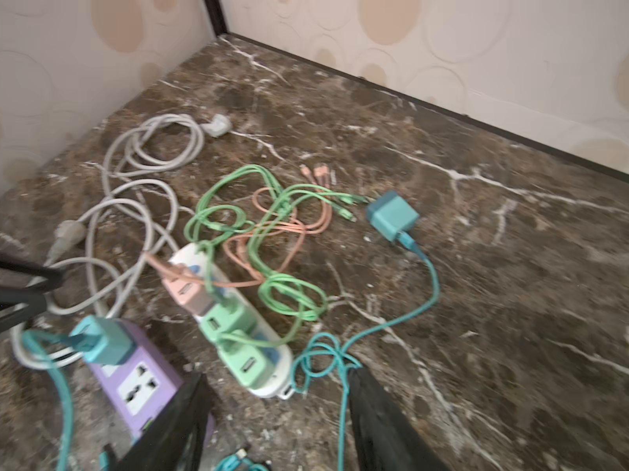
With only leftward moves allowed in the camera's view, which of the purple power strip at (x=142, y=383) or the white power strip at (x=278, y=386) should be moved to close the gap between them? the white power strip
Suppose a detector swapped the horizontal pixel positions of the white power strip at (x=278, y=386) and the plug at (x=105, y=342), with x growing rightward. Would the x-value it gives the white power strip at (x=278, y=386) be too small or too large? too small
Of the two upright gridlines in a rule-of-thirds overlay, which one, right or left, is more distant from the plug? right
